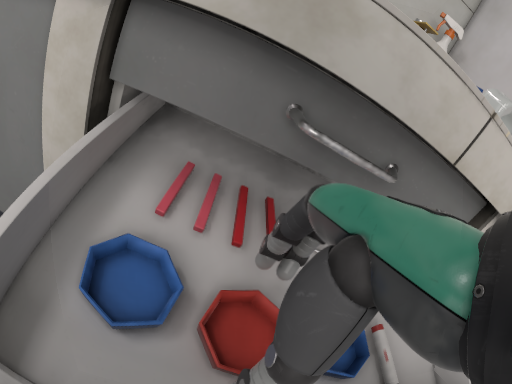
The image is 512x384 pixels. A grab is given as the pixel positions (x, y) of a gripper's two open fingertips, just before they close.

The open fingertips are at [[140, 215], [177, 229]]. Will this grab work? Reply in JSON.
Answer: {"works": false, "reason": "misses"}

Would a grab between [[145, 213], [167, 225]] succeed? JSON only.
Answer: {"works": false, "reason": "slips"}

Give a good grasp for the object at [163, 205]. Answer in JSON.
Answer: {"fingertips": [[163, 182], [188, 194]]}

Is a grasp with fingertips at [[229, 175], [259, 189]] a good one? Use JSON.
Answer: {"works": false, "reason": "misses"}

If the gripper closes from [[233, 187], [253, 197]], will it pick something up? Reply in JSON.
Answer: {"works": false, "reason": "off_balance"}

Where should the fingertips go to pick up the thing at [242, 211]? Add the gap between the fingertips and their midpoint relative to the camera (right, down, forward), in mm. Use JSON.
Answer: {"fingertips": [[227, 209], [251, 219]], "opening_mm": 34, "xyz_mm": [-21, 29, 344]}

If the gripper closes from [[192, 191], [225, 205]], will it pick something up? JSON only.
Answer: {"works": true}

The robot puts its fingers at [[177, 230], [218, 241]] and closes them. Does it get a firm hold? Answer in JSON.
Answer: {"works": false, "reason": "slips"}

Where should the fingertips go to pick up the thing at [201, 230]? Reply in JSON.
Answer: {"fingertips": [[195, 196], [220, 207]]}

